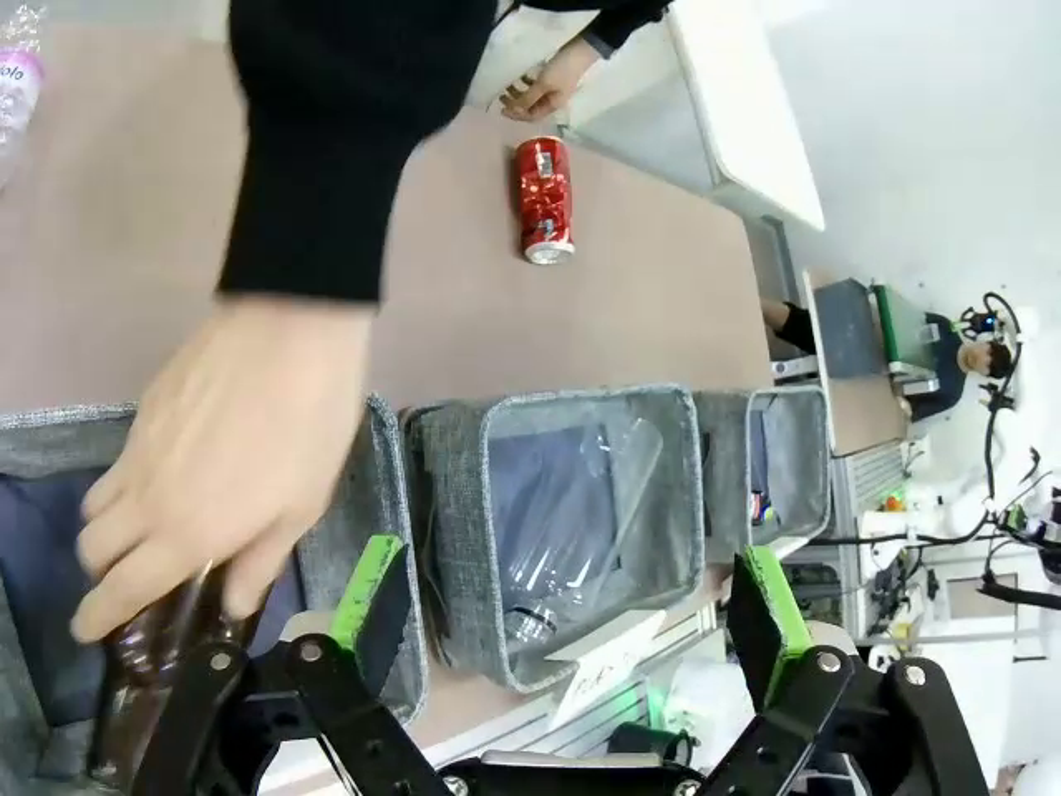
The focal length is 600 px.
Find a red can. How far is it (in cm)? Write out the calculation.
Location: (542, 166)
Endpoints: (520, 202), (570, 198)
Size in the image = sqrt((570 - 520)^2 + (202 - 198)^2) = 50 px
Actual size ≈ 5.1 cm
Distance from the camera = focal length * actual size / size in the image = 600 * 5.1 / 50 = 61.2 cm
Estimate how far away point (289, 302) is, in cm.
21.8
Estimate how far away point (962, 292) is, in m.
2.520
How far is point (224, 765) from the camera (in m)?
0.077
